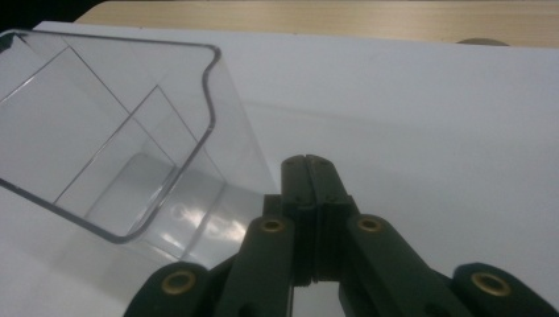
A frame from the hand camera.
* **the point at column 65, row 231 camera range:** 0.189 m.
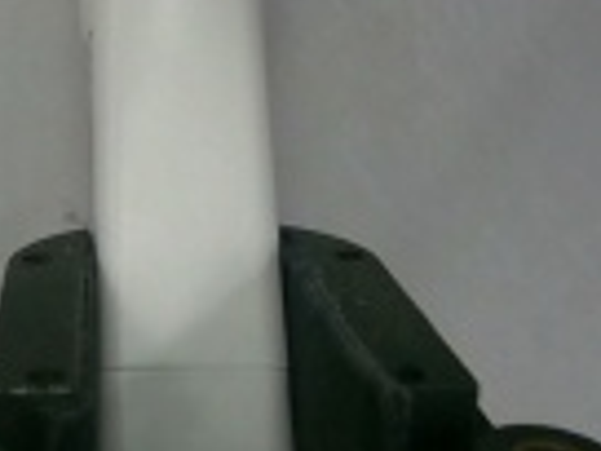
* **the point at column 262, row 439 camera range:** 0.081 m.
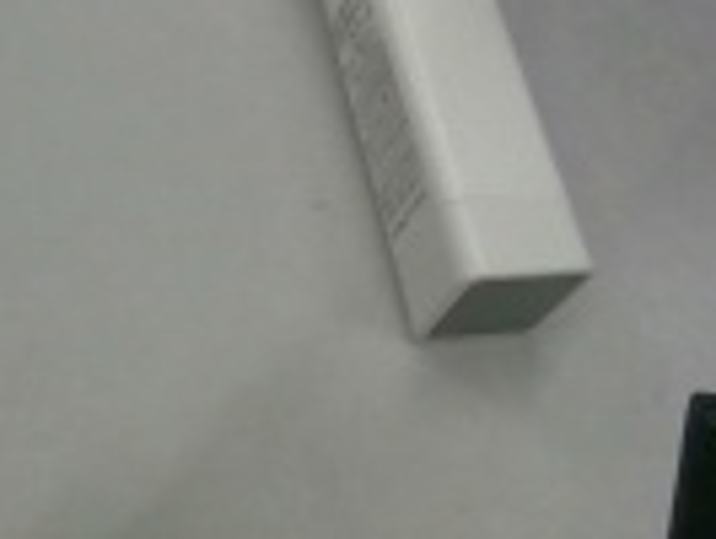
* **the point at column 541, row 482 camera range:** 0.167 m.
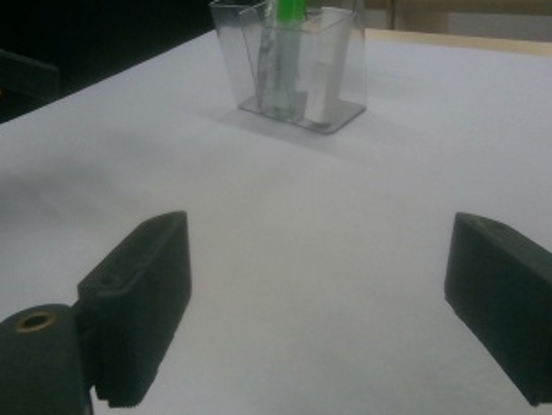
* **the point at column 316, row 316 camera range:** 0.197 m.
